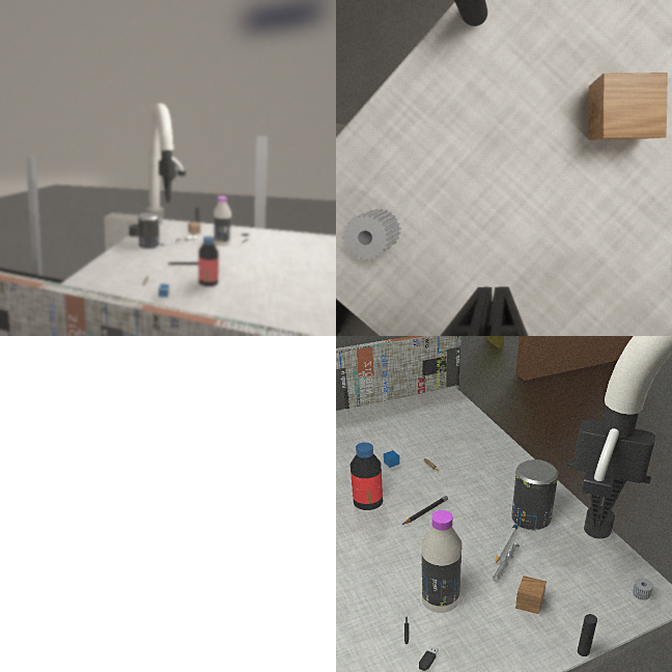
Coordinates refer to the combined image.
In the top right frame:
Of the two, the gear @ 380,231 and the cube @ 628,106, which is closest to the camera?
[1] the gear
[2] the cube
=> 2
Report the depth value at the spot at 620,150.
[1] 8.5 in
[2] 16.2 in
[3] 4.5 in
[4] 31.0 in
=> 1
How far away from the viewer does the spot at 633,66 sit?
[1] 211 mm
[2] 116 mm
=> 1
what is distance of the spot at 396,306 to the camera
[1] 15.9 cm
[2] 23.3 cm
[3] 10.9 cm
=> 2
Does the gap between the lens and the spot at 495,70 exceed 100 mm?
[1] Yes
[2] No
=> 1
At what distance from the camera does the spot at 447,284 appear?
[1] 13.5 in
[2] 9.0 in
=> 2
